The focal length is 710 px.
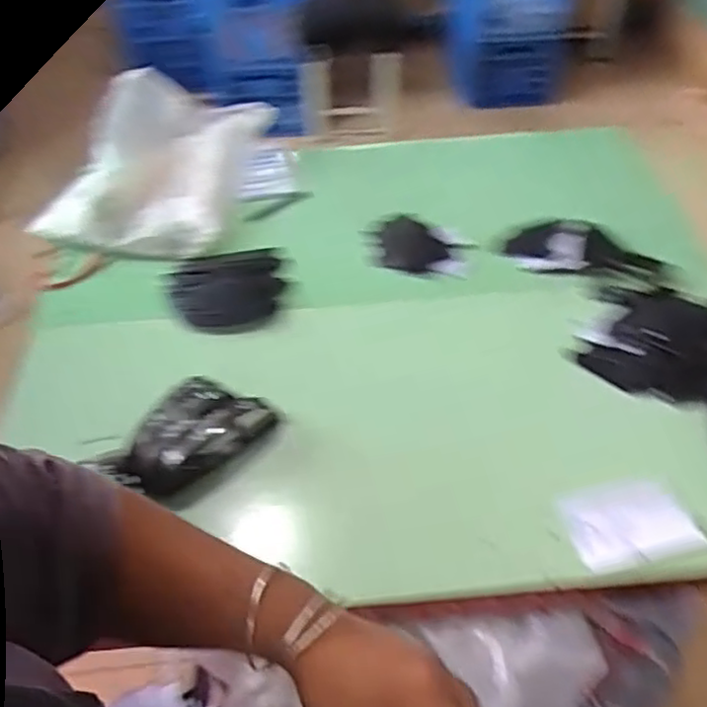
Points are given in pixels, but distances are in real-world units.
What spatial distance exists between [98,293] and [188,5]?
100.1 centimetres

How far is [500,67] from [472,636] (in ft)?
7.277

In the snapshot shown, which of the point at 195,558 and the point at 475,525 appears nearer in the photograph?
the point at 195,558

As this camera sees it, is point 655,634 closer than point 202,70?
Yes

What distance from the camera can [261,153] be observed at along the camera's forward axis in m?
1.261

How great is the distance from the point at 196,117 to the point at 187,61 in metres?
0.944

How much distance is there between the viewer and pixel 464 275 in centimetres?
120.9

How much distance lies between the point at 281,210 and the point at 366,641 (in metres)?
0.978

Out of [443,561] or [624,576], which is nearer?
[624,576]

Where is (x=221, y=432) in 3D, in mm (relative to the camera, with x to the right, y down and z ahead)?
(-175, 104, 948)

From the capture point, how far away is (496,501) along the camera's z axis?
117.2 centimetres

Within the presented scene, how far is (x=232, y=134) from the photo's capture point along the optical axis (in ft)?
4.019

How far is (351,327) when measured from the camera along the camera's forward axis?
3.831 feet

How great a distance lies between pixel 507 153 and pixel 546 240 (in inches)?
9.28

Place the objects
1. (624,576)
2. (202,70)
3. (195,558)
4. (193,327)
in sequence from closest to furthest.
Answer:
1. (195,558)
2. (624,576)
3. (193,327)
4. (202,70)

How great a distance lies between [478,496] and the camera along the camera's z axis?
1.180 m

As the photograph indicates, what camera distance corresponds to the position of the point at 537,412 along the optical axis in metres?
1.158

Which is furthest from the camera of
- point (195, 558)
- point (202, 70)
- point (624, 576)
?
point (202, 70)

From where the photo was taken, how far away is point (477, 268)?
1216 mm

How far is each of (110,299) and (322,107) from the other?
1.459 meters

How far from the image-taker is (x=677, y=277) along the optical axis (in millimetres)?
1175

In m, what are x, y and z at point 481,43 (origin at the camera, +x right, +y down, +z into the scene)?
(0.441, -1.067, 2.463)

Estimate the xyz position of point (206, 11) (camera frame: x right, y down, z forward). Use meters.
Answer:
(-0.364, -0.850, 1.775)
